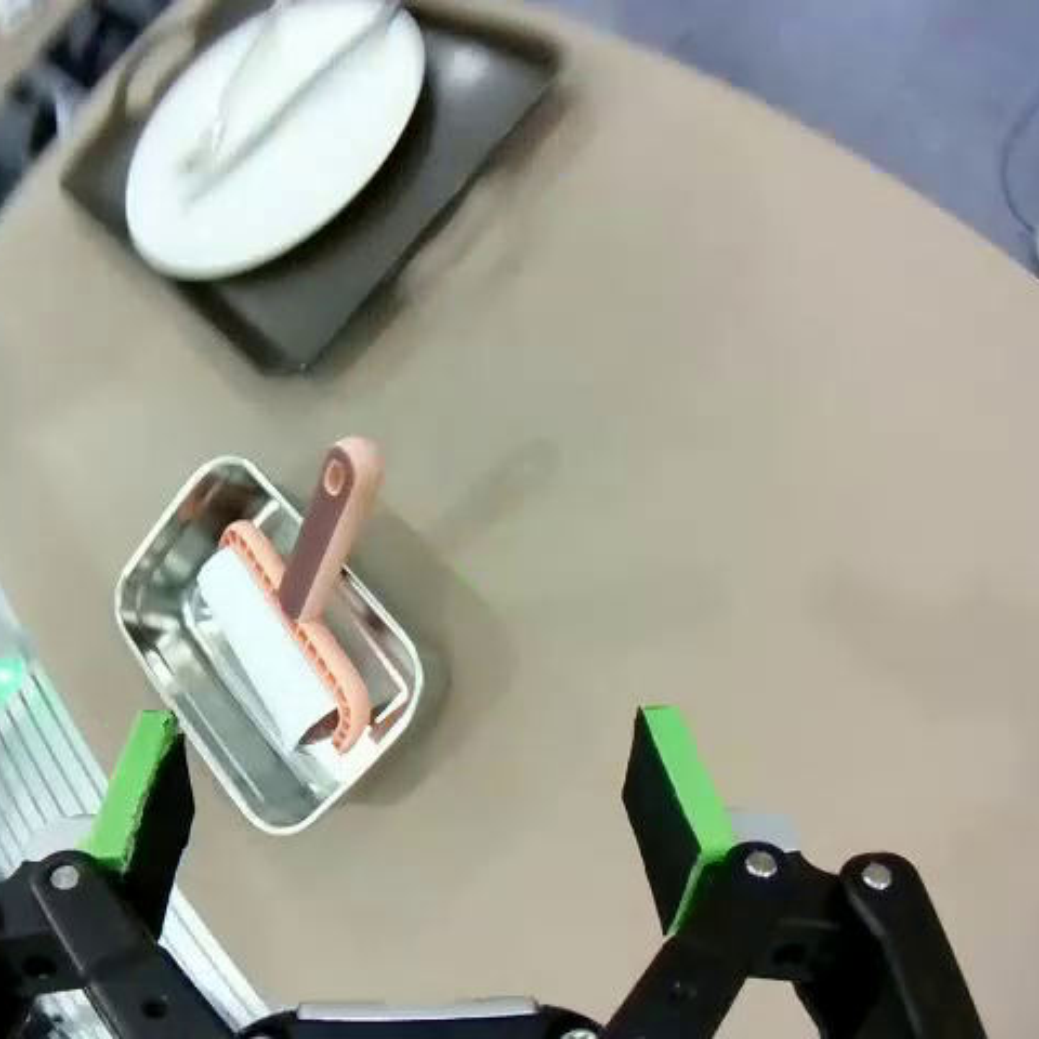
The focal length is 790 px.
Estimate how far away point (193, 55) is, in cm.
60.2
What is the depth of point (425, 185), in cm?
46.4
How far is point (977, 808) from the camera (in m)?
0.279
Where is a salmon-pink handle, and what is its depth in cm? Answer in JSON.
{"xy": [349, 477], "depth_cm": 31.7}
